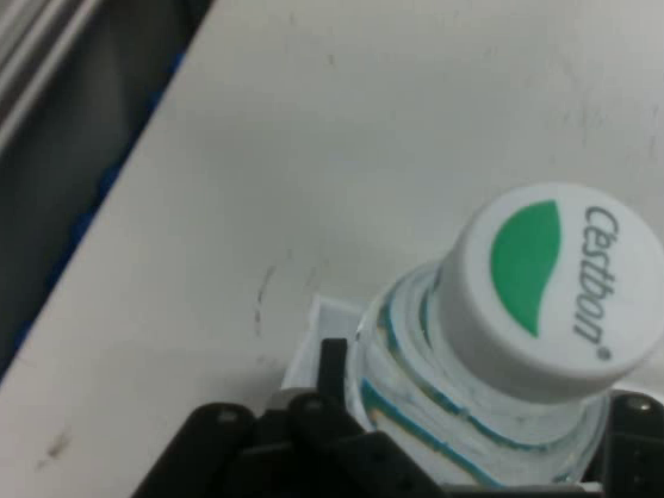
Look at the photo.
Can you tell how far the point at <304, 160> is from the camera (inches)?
~16.7 in
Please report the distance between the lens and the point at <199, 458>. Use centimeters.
~11.5 cm
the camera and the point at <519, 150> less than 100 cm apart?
yep
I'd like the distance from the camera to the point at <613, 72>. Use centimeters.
~45.7 cm
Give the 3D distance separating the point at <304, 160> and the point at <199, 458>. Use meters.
~0.321 m
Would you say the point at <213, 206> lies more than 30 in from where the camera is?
nope
